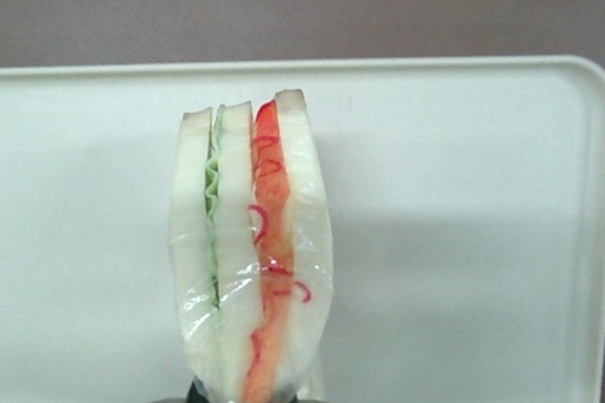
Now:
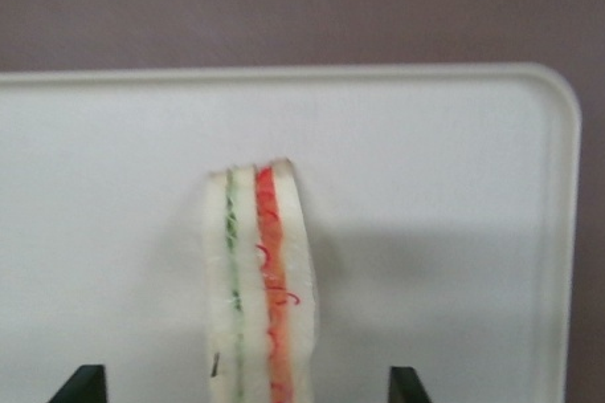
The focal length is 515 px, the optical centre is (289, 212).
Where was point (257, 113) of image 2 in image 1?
hidden
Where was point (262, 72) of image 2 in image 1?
[296, 63]
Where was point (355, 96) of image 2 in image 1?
[390, 87]
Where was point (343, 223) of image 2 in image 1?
[378, 218]
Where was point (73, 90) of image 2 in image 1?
[102, 84]
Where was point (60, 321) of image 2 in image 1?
[90, 319]
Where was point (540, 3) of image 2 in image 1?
out of view
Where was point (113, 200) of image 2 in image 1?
[143, 196]
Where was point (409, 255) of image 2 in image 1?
[445, 250]
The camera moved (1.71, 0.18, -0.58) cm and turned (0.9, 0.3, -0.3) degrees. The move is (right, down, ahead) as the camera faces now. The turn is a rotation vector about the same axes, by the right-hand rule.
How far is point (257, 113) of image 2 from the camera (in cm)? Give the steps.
Match in image 1: hidden, so can't triangulate
Depth ≈ 28.1 cm
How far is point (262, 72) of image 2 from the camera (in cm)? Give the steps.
Match in image 1: (296, 63)
Lens distortion: small
Without the rotation = (296, 63) rotated by (-0.9, -0.3, 0.3) degrees = (294, 72)
Disparity in x = 294 - 262 = 32 px
Pixels from centre = 294 - 289 = 5 px
Depth = (focal length · move right - pixels from centre · move ahead) / disparity = (515 · 1.71 - 5 · (-0.58)) / 32 = (880.65 - (-2.9)) / 32 = 883.55 / 32 = 27.6 cm
